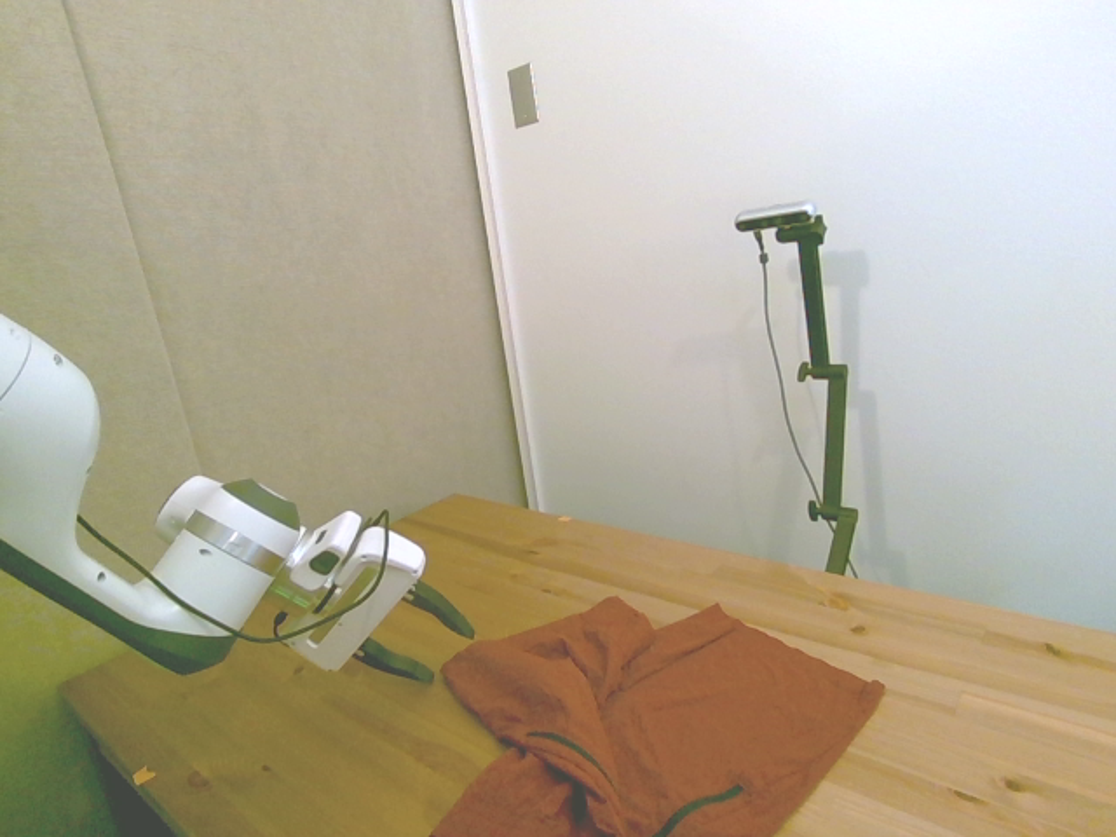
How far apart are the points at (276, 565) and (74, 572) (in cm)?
16.8
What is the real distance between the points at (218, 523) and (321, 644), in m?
0.235
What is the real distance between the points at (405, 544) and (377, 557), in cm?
3.7
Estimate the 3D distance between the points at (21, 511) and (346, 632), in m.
0.375
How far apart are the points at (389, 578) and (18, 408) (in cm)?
38.4
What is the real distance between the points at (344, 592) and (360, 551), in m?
0.069
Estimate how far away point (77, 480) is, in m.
0.499
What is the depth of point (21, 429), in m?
0.454
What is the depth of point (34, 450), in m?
0.465
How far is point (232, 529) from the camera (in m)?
0.625
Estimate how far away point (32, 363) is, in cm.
46.1
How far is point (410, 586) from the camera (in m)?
0.761
